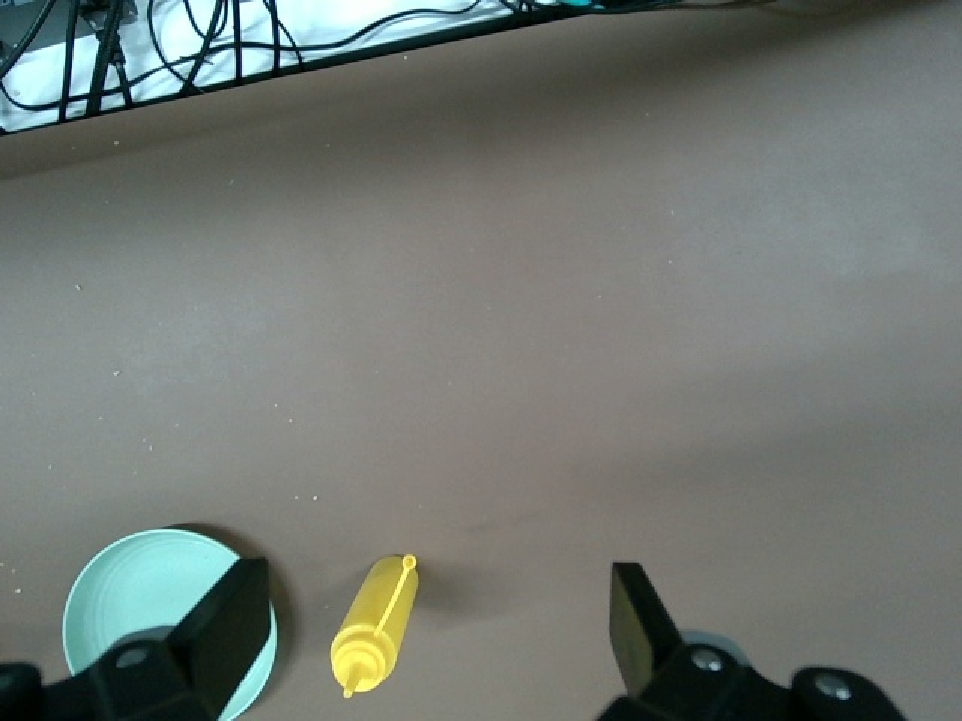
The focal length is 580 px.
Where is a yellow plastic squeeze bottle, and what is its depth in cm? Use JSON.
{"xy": [366, 646], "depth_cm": 40.5}
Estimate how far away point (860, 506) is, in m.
0.546
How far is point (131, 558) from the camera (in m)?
0.544
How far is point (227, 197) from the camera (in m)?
0.541
